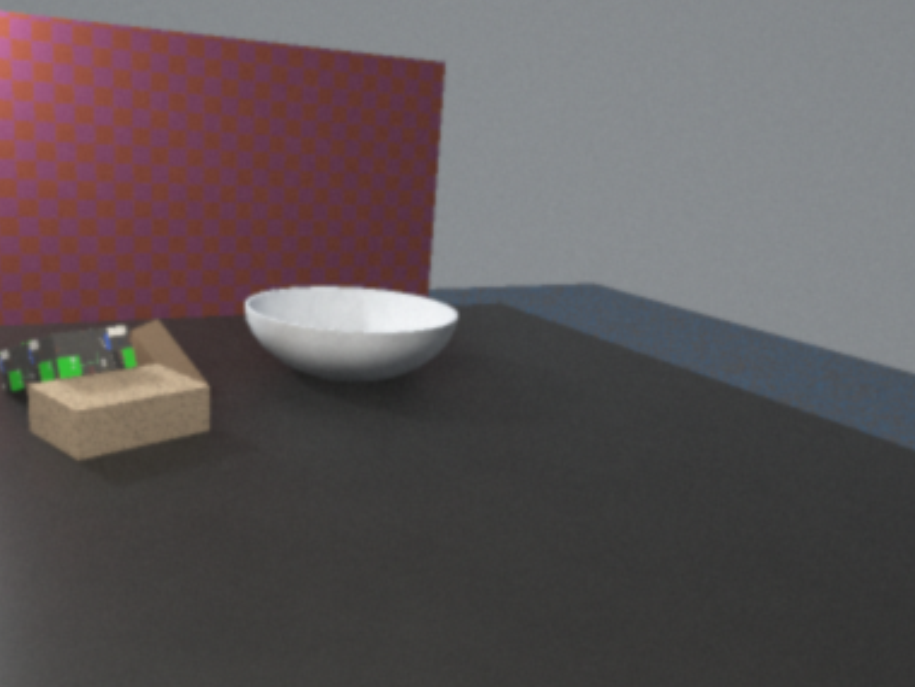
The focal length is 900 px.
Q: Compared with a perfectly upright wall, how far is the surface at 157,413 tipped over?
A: 0 deg.
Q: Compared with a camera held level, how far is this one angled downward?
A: 14 deg.
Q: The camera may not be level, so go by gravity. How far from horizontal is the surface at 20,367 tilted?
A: 90 deg.
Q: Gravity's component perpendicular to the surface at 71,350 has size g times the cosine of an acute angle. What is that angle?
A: 70 deg.
